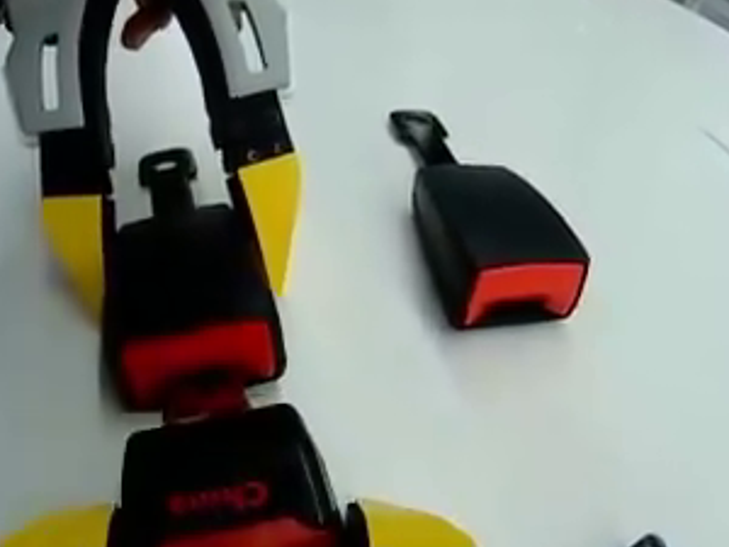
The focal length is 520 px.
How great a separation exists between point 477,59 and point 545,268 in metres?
0.287

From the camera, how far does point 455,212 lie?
7.31 inches

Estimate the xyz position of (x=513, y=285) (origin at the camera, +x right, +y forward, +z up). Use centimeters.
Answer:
(5.2, 17.3, -0.4)

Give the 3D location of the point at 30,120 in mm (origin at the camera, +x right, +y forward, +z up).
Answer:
(-106, 137, 53)

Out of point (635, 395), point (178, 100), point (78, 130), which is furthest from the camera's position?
point (178, 100)

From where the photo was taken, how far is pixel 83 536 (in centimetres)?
8.0

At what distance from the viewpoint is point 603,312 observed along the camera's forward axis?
19.8 centimetres

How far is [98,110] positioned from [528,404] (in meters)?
0.174

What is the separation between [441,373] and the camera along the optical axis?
0.556 feet

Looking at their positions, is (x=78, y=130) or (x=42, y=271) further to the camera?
(x=42, y=271)

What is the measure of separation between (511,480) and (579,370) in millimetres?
53

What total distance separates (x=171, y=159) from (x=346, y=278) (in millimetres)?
103

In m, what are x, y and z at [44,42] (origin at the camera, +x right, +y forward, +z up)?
(-0.100, 0.134, 0.079)

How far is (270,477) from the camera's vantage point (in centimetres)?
11.0

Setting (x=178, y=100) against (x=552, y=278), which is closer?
(x=552, y=278)

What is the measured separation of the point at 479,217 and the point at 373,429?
8.3 centimetres

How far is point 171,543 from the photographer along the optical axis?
0.094 meters

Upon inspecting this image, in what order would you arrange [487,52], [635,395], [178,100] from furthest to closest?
[487,52] > [178,100] > [635,395]

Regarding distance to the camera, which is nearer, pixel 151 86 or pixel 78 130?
pixel 78 130

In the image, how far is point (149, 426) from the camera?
142 mm

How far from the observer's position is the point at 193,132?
0.277 metres

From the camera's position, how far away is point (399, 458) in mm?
145

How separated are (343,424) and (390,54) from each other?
32.1cm
